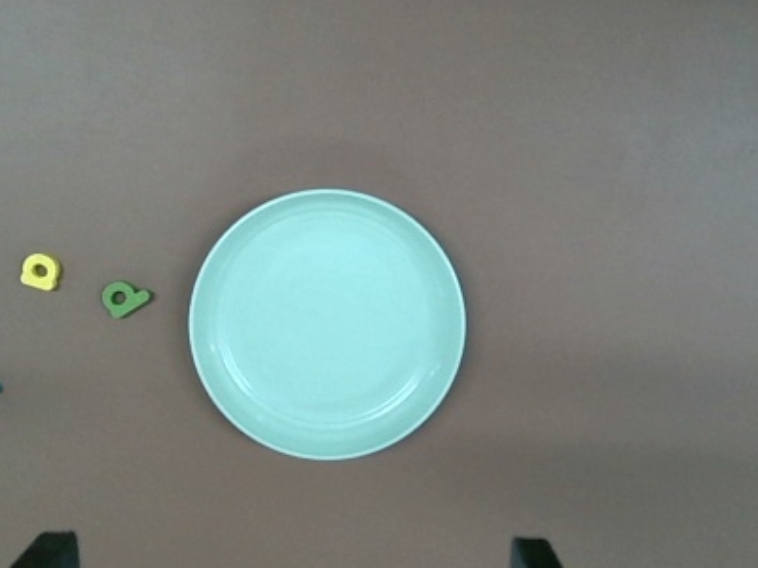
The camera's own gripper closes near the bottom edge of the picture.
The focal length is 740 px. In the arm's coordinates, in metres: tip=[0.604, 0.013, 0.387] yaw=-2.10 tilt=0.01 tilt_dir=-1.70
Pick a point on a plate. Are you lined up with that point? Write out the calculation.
Plate: at (326, 307)
Going straight down, the gripper lands at: (325, 309)
Offset right in the picture ≈ 0.002 m
Offset up in the picture ≈ 0.001 m
Picture right, in the arm's axes = (cos(yaw), sin(yaw)) = (cos(-2.10), sin(-2.10)) = (-0.505, -0.863)
Picture up, in the arm's axes = (-sin(yaw), cos(yaw)) = (0.863, -0.505)
Move = offset right × picture right + offset up × picture up = 0.002 × (-0.505, -0.863) + 0.001 × (0.863, -0.505) = (0.000, -0.002) m
New position = tip + move = (0.604, 0.013) + (0.000, -0.002) = (0.604, 0.011) m
Length of the move = √(0.000² + (-0.002)²) = 0.002 m
Lined up (within 0.02 m)? 0.002 < 0.02, so yes
